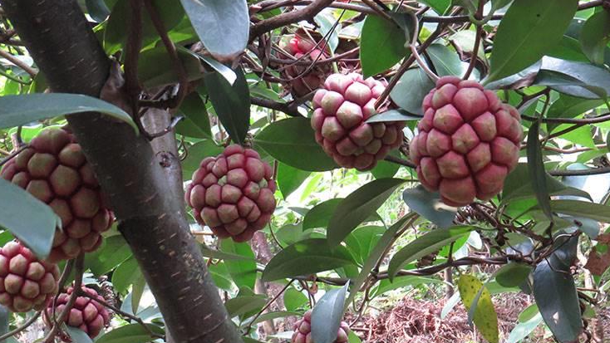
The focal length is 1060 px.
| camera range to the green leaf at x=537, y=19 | 78.2 cm |
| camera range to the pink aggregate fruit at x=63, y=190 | 79.3 cm |
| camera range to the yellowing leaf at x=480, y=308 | 126.1 cm |
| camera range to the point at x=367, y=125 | 84.9 cm |
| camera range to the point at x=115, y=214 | 80.9 cm |
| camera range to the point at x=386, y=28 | 92.3 cm |
